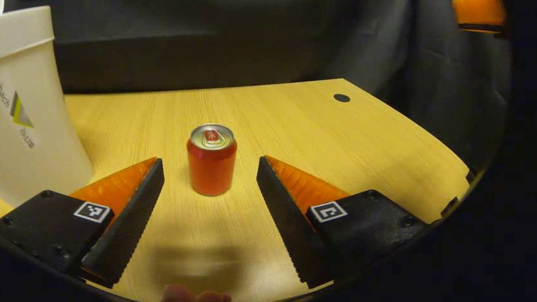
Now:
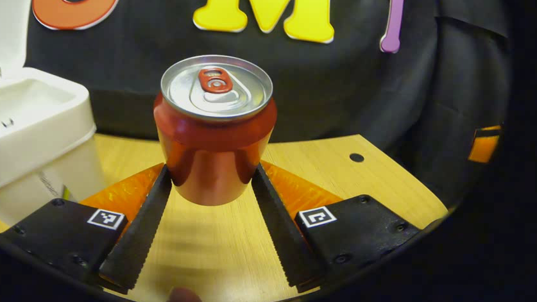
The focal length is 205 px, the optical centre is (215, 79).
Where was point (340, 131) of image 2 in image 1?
[320, 71]
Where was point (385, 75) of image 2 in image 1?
[359, 17]
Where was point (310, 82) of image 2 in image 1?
[277, 18]
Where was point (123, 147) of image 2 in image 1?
[99, 103]
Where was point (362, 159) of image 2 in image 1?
[348, 99]
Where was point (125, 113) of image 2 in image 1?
[99, 65]
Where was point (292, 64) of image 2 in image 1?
[255, 0]
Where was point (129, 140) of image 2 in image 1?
[105, 96]
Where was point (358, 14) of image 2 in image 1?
out of view
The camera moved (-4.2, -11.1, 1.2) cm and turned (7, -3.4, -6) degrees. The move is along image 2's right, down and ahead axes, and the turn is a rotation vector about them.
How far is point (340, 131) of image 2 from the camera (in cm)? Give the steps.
In image 1: (320, 71)
Lens distortion: too large to triangulate
Depth: about 60.2 cm
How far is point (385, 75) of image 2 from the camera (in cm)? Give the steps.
In image 1: (359, 17)
Lens distortion: too large to triangulate
Depth: about 53.5 cm
